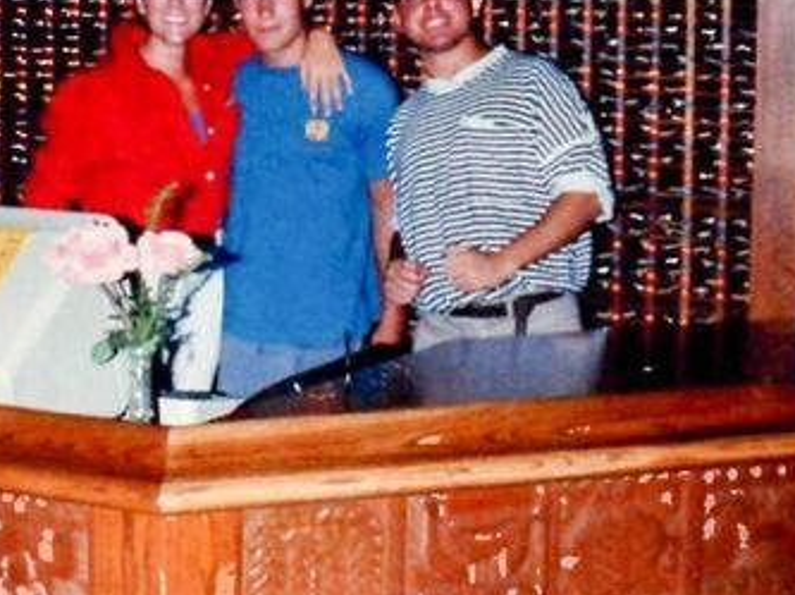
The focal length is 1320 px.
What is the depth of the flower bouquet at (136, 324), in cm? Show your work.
Opposite edges: (70, 230), (154, 420)
Physical span ~ 30.7 cm
Span in the image = sqrt((154 - 70)**2 + (420 - 230)**2) = 208 px
Depth = focal length * physical span / span in the image = 1320 * 30.7 / 208 = 194.8 cm
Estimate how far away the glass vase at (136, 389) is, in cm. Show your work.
Opposite edges: (139, 345), (138, 422)
Physical span ~ 11.6 cm
Span in the image = sqrt((139 - 138)**2 + (422 - 345)**2) = 77 px
Depth = focal length * physical span / span in the image = 1320 * 11.6 / 77 = 198.9 cm
